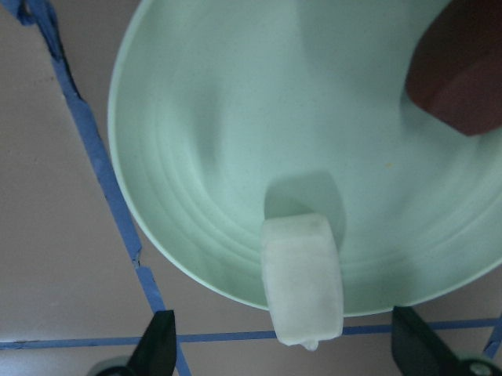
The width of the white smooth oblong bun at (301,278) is 3.6 centimetres.
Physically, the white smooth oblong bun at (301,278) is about 6.6 centimetres in length.
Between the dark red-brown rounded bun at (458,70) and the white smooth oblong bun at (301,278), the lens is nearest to the dark red-brown rounded bun.
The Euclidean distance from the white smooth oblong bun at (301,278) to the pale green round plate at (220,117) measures 8.2 centimetres.
